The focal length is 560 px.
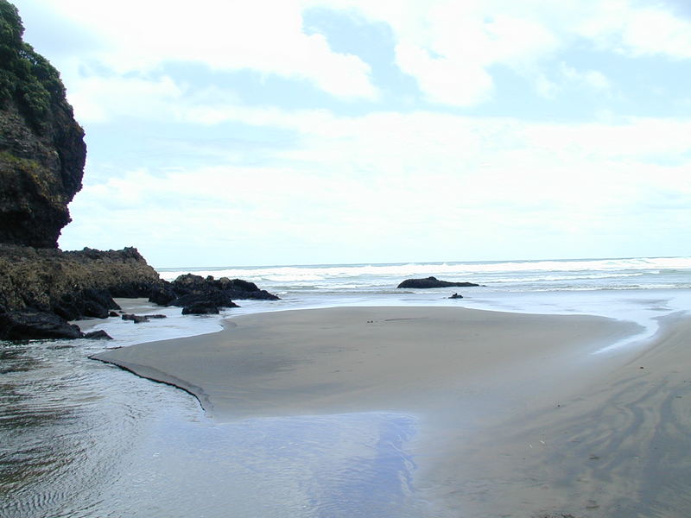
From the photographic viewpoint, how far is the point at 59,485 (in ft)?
11.8

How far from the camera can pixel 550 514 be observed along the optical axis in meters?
2.95

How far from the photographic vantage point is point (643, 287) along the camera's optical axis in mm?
27797

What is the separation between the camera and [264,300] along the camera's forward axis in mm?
25203

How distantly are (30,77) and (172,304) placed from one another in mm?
13262

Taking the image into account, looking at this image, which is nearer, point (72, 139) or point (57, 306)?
point (57, 306)

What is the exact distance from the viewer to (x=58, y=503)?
10.9 ft

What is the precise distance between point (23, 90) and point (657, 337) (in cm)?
2661

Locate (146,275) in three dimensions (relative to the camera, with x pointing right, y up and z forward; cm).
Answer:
(-977, -83, 2738)

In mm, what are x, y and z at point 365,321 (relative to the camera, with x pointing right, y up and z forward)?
(493, -1522, 13562)

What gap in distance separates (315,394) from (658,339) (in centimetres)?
585

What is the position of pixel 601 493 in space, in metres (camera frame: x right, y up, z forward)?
(1.45, -1.33, 3.15)

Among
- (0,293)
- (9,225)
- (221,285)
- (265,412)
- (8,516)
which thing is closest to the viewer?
(8,516)

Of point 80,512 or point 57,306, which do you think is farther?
point 57,306

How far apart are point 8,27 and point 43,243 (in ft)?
31.9

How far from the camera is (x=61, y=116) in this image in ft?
92.2

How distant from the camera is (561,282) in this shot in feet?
114

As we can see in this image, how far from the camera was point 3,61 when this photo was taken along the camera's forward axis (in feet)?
81.0

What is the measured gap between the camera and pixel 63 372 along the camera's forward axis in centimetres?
753

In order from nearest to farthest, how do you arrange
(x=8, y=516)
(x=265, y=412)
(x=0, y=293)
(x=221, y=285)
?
1. (x=8, y=516)
2. (x=265, y=412)
3. (x=0, y=293)
4. (x=221, y=285)

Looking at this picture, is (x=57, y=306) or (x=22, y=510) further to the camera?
(x=57, y=306)

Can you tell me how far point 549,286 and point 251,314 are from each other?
811 inches

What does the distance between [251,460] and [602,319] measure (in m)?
10.8
